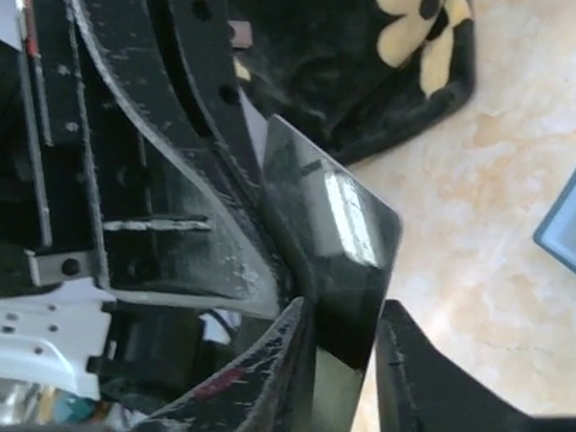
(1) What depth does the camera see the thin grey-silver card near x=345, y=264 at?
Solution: The depth is 138 mm.
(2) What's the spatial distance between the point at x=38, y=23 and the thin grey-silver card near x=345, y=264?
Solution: They're about 130 mm apart.
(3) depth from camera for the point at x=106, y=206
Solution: About 203 mm.
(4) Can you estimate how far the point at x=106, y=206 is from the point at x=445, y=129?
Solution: Close to 321 mm.
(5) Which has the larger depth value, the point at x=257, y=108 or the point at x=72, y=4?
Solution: That's the point at x=257, y=108.
